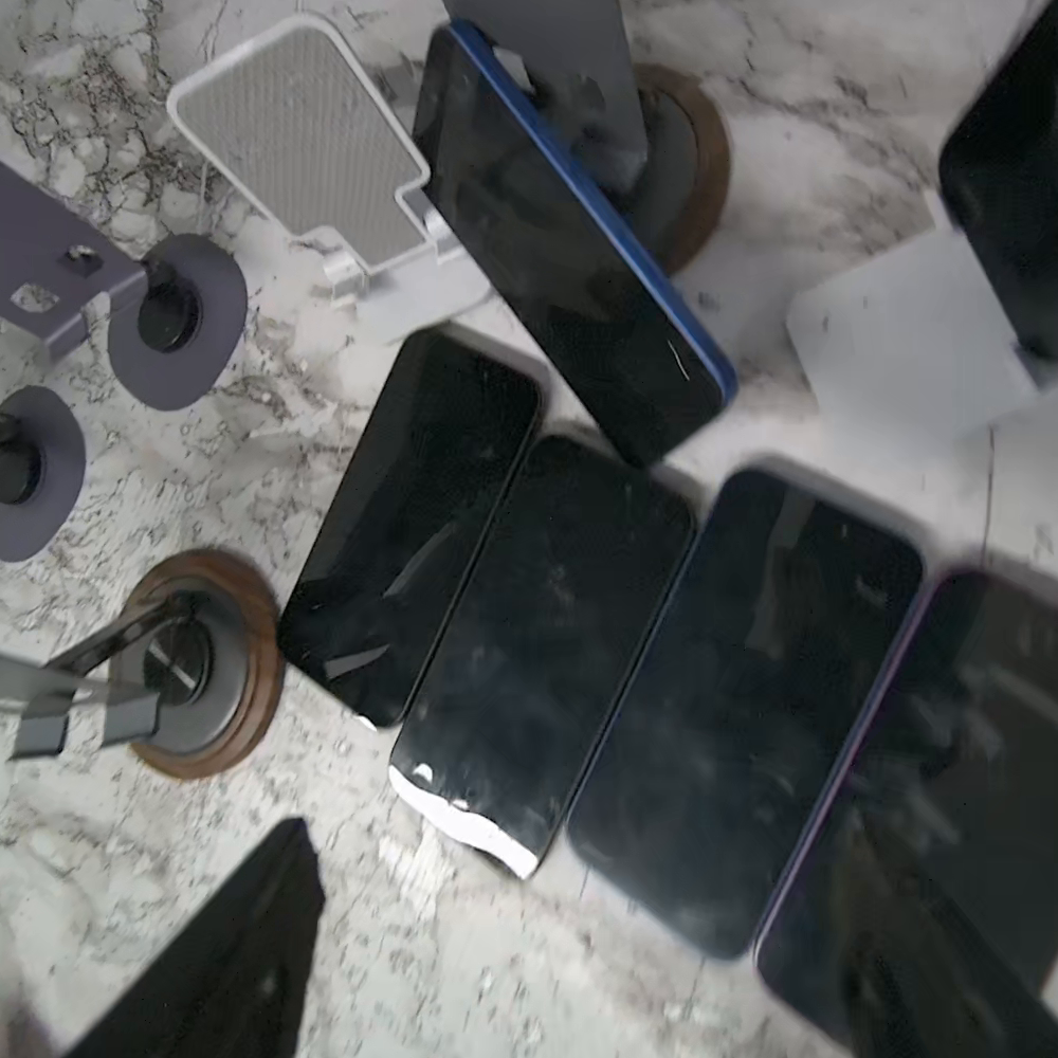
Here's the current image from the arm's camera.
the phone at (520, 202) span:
14 cm.
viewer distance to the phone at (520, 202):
24 cm.
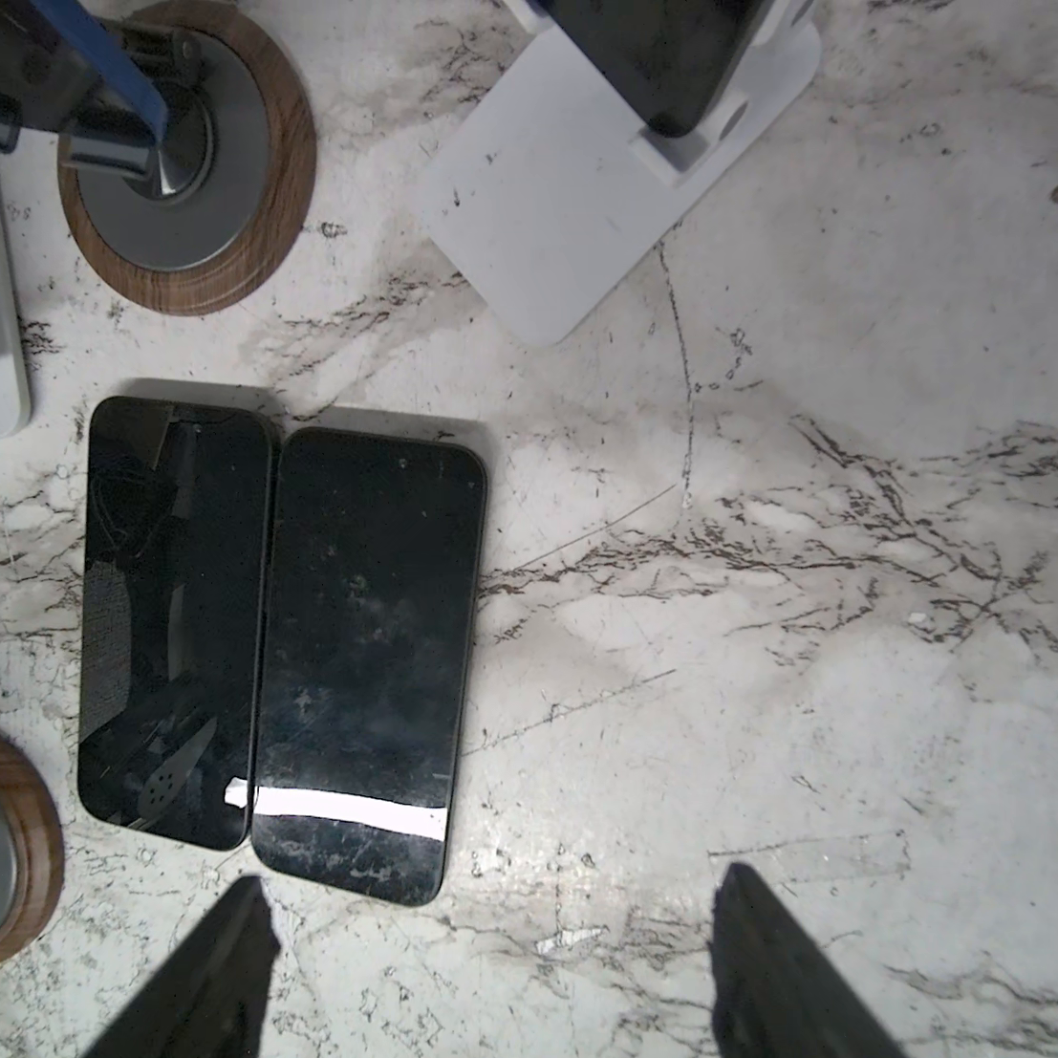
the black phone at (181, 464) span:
15 cm.
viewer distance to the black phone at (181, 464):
22 cm.
